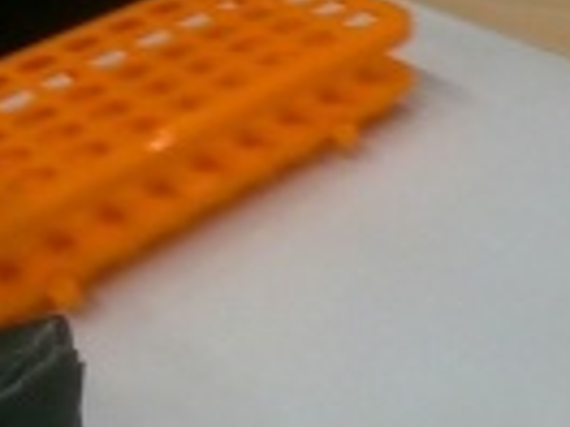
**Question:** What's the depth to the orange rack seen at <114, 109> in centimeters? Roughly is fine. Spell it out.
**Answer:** Forty centimetres

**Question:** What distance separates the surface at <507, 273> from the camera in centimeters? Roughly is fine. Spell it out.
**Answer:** Thirty-four centimetres

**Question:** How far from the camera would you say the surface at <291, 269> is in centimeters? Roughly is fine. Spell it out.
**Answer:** Thirty-seven centimetres

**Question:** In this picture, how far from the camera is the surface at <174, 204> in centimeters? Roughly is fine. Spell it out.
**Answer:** Thirty-eight centimetres

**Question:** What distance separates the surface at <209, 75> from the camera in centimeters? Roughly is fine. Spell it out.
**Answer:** Forty centimetres

